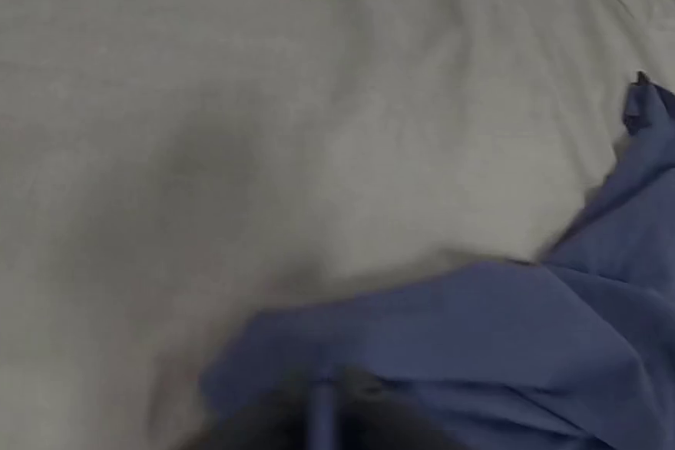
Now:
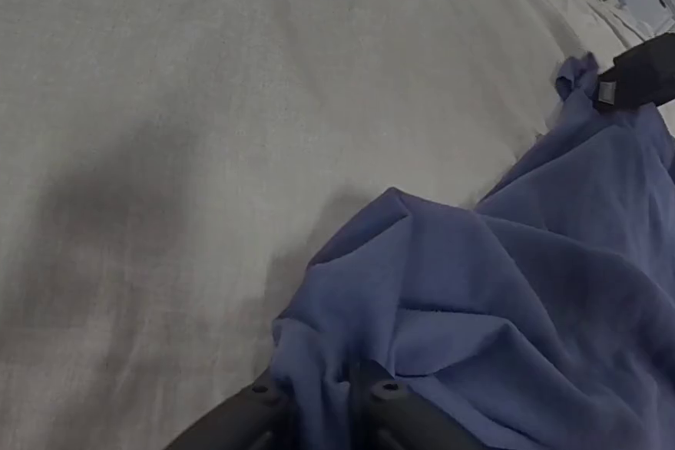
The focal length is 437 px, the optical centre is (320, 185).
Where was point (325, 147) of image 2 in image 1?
[442, 211]
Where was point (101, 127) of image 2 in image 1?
[291, 207]
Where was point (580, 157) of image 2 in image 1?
[639, 198]
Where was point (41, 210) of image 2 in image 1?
[260, 272]
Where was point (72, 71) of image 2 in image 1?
[261, 161]
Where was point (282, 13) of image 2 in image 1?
[407, 89]
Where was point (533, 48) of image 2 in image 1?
[613, 80]
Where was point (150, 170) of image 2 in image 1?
[329, 239]
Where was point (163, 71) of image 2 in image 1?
[327, 156]
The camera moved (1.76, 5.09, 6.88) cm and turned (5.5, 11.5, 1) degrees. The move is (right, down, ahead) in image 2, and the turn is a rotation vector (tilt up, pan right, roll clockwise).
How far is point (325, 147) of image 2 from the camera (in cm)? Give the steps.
In image 1: (442, 211)
Lens distortion: small
Corrected for the turn = (442, 211) rotated by (-5.5, -11.5, -1) degrees = (353, 251)
Disparity in y = 251 - 147 = 104 px
Pixels from centre = 251 - 185 = 66 px
Depth = (focal length * move down - pixels from centre * move ahead) / disparity = (437 * 5.09 - 66 * 6.88) / 104 = (2224.33 - 454.08) / 104 = 1770.25 / 104 = 17.0 cm
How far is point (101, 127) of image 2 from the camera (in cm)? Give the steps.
In image 1: (291, 207)
Lens distortion: too large to triangulate
Depth by eye ~ 13.4 cm
